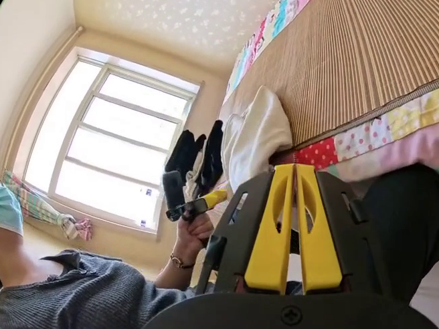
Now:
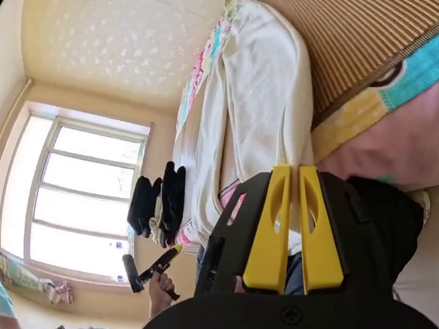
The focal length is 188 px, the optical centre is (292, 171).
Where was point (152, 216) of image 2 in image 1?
[190, 170]
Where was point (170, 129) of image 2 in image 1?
[219, 90]
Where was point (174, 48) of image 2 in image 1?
[236, 13]
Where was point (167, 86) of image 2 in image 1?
[223, 49]
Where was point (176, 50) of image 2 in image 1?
[237, 15]
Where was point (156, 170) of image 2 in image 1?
[200, 127]
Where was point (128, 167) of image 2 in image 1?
[171, 120]
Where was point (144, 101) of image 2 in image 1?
[197, 60]
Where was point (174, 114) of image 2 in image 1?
[226, 76]
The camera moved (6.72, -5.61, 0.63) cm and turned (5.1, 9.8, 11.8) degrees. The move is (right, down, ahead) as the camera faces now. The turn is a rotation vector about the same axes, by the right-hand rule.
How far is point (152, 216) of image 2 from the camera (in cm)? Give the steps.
Same point in image 1: (190, 170)
Lens distortion: too large to triangulate
Estimated depth ≈ 101.5 cm
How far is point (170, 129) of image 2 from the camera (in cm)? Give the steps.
Same point in image 1: (219, 90)
Lens distortion: too large to triangulate
Estimated depth ≈ 209.7 cm
